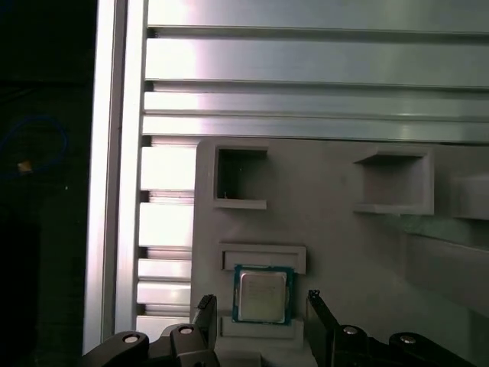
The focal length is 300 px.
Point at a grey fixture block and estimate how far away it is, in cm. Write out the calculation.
Location: (469, 190)
Edge pixels: (469, 176), (469, 218)
Size in pixels = 218 - 176 = 42 px
True size: about 2.7 cm
Distance from the camera = focal length * true size / size in pixels = 300 * 2.7 / 42 = 19.3 cm
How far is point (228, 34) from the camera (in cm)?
22.1
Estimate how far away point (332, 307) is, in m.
0.20
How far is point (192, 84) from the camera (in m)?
0.22
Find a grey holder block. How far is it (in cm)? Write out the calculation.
Location: (234, 254)
Edge pixels: (221, 257), (306, 260)
Size in pixels = sqrt((306 - 221)^2 + (260 - 257)^2) = 85 px
True size: about 5.5 cm
Distance from the camera = focal length * true size / size in pixels = 300 * 5.5 / 85 = 19.4 cm
